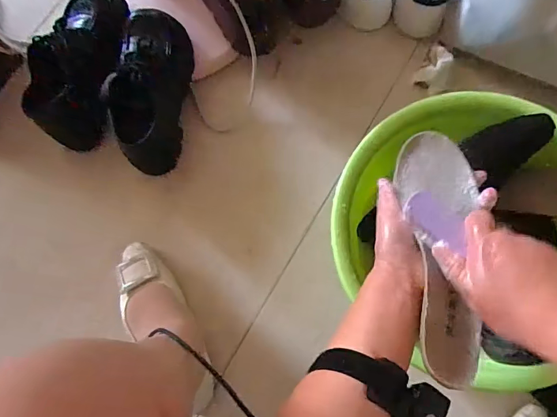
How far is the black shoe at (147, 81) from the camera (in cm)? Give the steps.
Opposite edges: (160, 10), (137, 169)
Real span across the line of sight ≈ 24.4 cm
Span in the image = √((160 − 137)² + (169 − 10)²) = 161 px
Focal length ≈ 430 px
Distance = focal length × real span ÷ span in the image = 430 × 24.4 ÷ 161 = 65.2 cm
